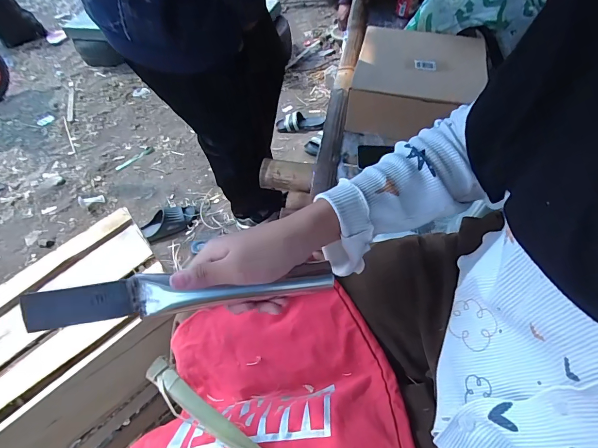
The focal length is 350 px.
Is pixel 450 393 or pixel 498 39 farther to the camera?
pixel 498 39

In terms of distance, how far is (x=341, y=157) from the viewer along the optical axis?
0.693 metres

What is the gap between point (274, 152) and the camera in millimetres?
1559

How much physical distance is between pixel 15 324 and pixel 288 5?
2.617 meters

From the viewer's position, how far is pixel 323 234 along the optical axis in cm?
32.3

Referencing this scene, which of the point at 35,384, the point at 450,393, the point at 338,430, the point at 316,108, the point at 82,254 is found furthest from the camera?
the point at 316,108

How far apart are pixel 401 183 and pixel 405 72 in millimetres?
447

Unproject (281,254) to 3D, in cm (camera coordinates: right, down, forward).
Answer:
(-1.6, 2.7, 31.3)

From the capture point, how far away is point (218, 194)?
1445mm

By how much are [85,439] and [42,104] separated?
79.02 inches

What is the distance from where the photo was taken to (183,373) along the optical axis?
1.584ft

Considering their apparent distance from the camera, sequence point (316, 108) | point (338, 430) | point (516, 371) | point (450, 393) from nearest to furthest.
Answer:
point (516, 371)
point (450, 393)
point (338, 430)
point (316, 108)

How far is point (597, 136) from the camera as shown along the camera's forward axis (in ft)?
0.638

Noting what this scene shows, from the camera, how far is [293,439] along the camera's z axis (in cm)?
34.0

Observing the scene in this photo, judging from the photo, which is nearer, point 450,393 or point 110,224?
point 450,393

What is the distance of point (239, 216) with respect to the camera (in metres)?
1.164

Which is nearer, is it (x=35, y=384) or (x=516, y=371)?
(x=516, y=371)

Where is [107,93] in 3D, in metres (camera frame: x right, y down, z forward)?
(-1.127, -0.765, 2.051)

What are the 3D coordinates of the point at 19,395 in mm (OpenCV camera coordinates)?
(-449, 275, 560)

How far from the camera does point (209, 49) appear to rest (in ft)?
2.012

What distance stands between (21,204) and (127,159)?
47.0 cm

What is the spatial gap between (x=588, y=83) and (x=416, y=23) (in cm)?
69.6

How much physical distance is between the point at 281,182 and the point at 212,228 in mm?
690
